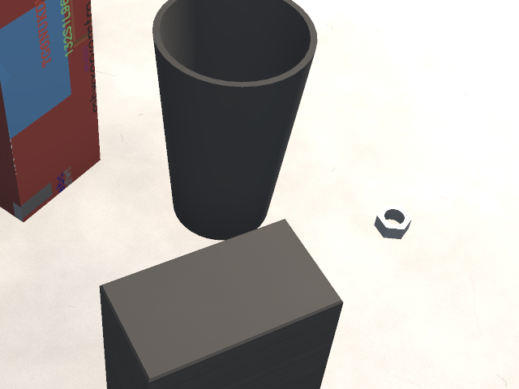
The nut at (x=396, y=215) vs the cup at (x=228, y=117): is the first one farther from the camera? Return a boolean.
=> True
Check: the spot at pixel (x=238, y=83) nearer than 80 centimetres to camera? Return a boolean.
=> True
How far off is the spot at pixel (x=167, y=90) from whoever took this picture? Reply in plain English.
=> 39.8 centimetres, roughly.
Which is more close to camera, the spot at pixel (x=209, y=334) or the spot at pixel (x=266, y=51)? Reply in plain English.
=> The closer one is the spot at pixel (x=209, y=334).
